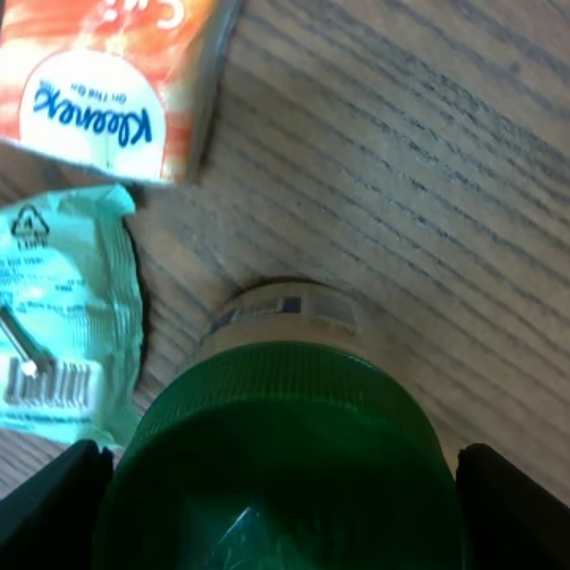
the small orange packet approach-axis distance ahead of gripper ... 60mm
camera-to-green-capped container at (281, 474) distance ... 79mm
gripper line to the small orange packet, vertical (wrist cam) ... up 66mm
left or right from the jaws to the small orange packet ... left
